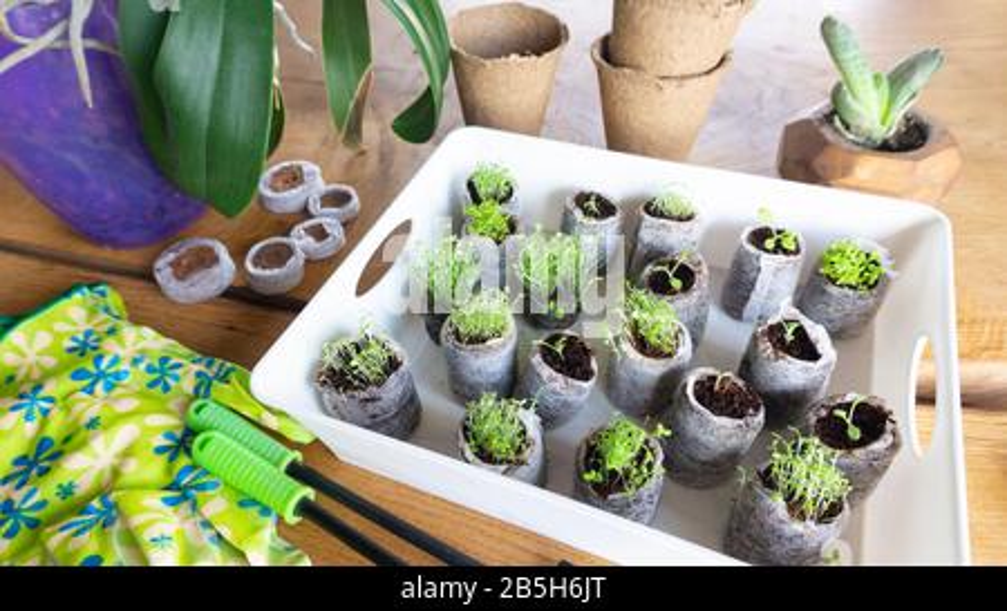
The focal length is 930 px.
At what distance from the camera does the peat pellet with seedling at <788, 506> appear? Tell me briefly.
Depth: 360 mm.
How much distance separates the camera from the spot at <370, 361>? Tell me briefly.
I'd say 403 mm.
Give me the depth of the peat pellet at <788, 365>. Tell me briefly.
Roughly 400 mm.
